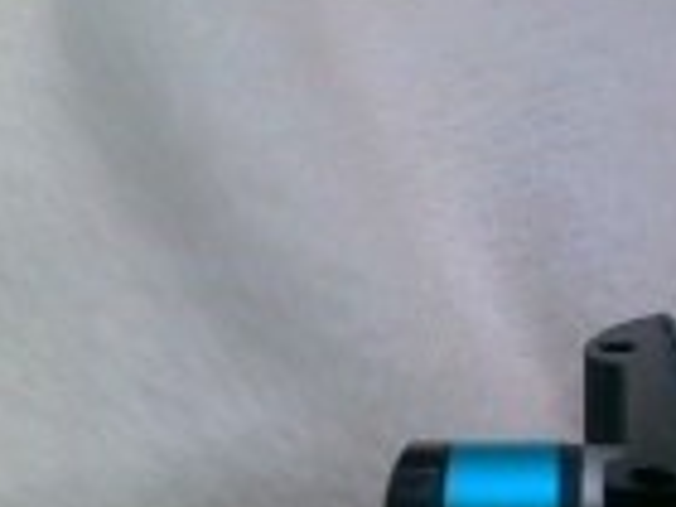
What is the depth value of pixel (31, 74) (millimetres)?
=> 239 mm from the camera.
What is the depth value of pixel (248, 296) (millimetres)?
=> 187 mm from the camera.
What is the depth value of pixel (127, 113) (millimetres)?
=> 218 mm from the camera.
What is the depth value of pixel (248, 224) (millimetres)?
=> 193 mm from the camera.
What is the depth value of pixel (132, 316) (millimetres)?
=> 196 mm from the camera.
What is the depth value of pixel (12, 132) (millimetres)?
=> 229 mm from the camera.
